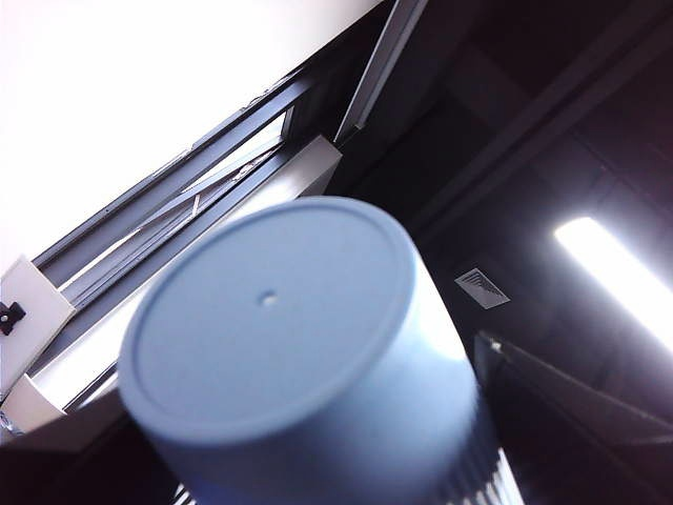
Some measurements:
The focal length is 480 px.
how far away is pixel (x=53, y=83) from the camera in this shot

Roughly 101.7 centimeters from the viewpoint.

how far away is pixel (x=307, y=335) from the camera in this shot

Roughly 7.9 centimeters from the viewpoint.

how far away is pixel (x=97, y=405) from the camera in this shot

Roughly 9.2 centimeters from the viewpoint.

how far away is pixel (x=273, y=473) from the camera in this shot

Roughly 7.5 centimeters from the viewpoint.

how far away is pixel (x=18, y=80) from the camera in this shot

Roughly 93.9 centimeters from the viewpoint.

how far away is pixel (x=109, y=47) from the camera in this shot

Roughly 107.0 centimeters from the viewpoint.

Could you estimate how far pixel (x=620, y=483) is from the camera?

7.9 centimeters from the camera.

